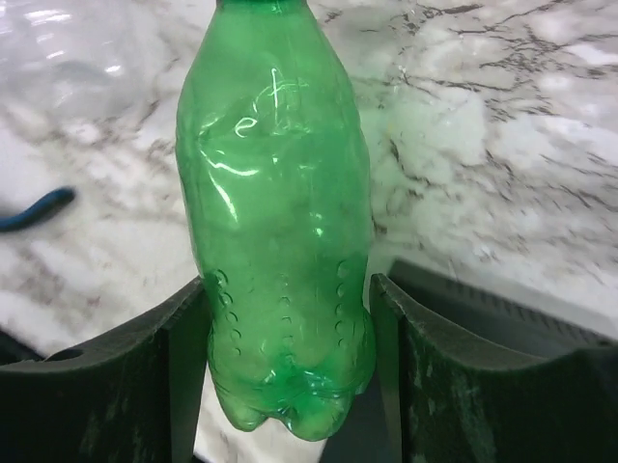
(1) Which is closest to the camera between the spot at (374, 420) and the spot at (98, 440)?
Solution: the spot at (98, 440)
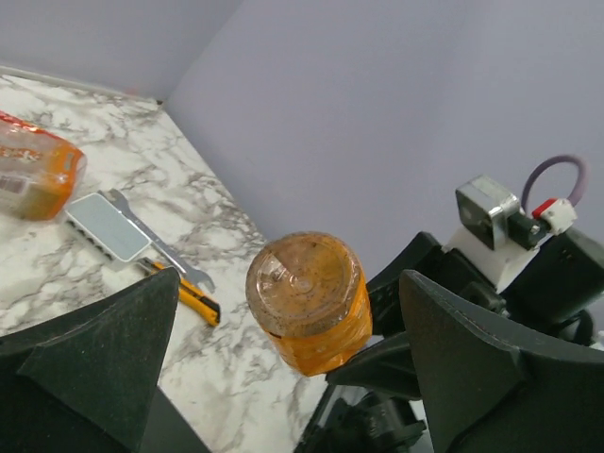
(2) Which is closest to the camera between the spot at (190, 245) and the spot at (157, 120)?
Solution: the spot at (190, 245)
